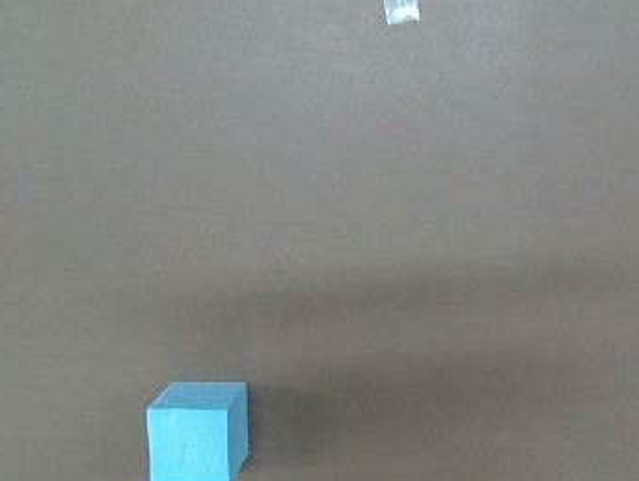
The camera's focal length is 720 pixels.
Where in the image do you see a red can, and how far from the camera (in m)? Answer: Not in frame.
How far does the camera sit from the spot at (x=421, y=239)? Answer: 0.555 m.
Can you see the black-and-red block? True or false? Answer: False.
